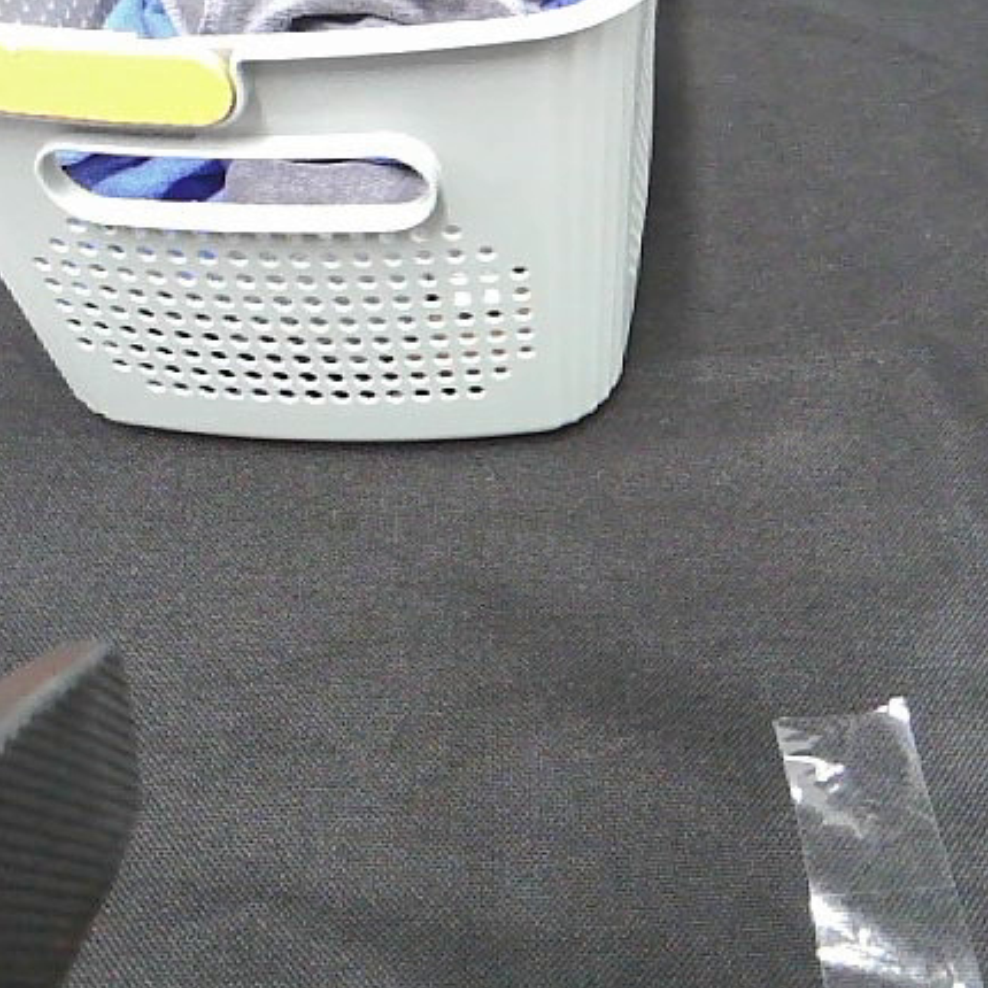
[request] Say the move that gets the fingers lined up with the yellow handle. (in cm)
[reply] left 14.0 centimetres, up 5.1 centimetres
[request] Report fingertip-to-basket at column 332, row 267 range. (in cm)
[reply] 27.4 centimetres
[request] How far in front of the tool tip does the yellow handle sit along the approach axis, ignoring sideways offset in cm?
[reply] 22.1 centimetres
